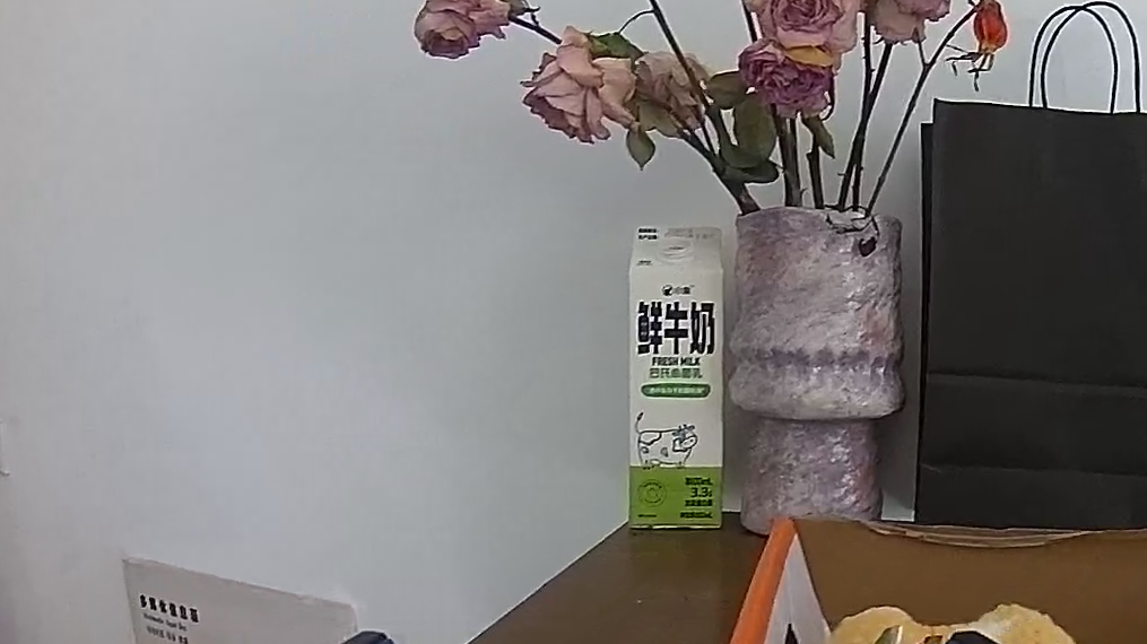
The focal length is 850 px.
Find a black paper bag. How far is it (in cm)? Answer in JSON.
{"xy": [1087, 247], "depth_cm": 53.4}
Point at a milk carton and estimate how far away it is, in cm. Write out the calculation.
Position in the image: (674, 284)
Endpoints: (630, 377), (723, 377)
Apparent span = 723 − 630 = 93 px
True span ≈ 7.0 cm
Depth = focal length × true span ÷ apparent span = 850 × 7.0 ÷ 93 = 64.0 cm
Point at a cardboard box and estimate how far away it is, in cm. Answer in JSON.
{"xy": [1126, 594], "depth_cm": 36.7}
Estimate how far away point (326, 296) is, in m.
0.831
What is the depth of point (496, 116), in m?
0.754
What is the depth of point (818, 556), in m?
0.397
